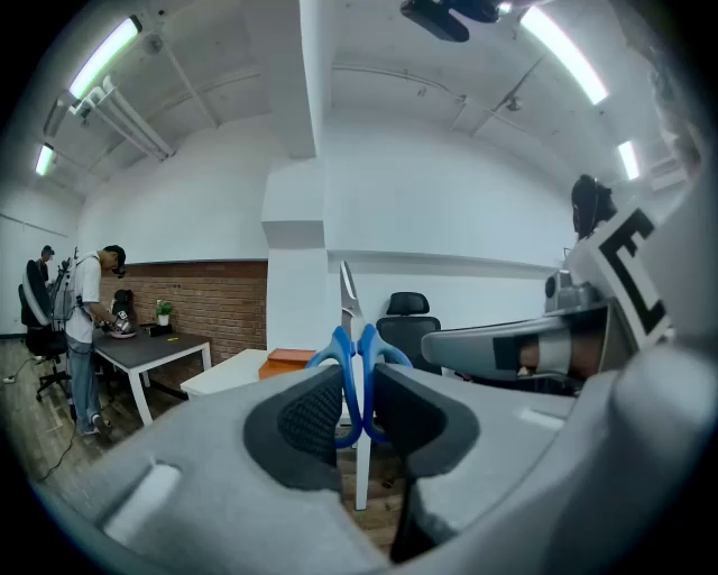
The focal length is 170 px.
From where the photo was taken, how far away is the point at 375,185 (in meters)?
1.201

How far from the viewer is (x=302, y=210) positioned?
963 mm

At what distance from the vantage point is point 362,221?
117.1 cm

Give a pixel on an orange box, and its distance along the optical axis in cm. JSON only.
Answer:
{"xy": [295, 358], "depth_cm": 79.0}

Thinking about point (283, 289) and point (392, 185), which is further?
point (392, 185)

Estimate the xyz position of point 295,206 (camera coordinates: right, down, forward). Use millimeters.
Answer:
(-395, -489, 961)

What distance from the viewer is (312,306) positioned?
108.4 cm

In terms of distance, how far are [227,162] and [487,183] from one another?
8.335ft

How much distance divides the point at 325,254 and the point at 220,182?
1.225 m

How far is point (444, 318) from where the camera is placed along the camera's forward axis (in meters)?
1.336

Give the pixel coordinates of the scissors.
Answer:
(356, 348)

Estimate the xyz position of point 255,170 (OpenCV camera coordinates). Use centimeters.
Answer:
(-88.9, -98.1, 115.0)

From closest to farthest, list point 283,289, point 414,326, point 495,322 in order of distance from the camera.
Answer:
point 283,289 < point 414,326 < point 495,322

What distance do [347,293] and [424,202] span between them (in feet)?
4.521

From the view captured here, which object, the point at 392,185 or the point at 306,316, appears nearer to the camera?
the point at 306,316

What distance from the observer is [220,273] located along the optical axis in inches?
47.43

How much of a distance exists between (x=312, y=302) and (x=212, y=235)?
101.5 cm

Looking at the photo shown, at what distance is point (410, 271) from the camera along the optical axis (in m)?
1.332

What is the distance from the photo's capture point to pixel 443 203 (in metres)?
1.247
